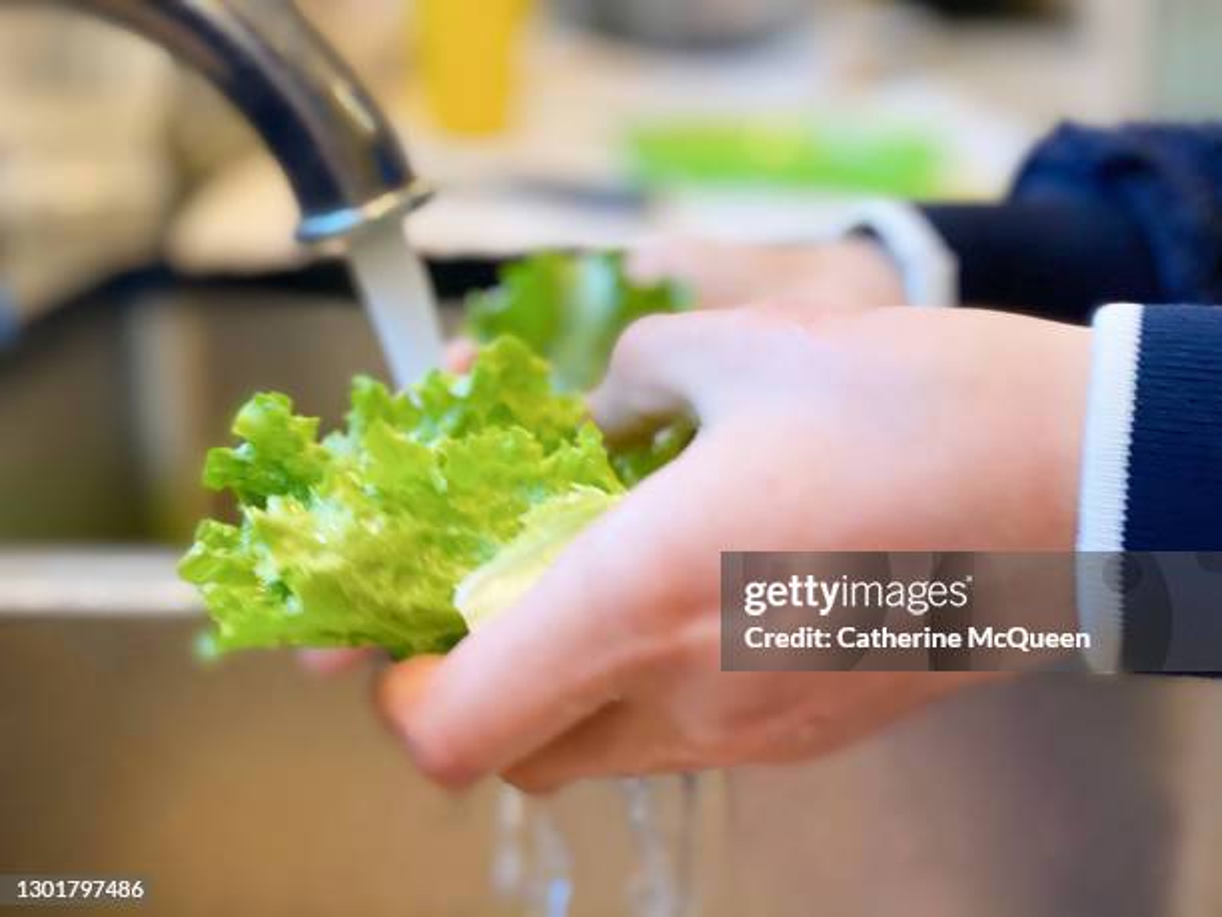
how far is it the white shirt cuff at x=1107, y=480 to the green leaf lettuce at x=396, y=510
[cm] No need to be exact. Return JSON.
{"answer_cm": 16}
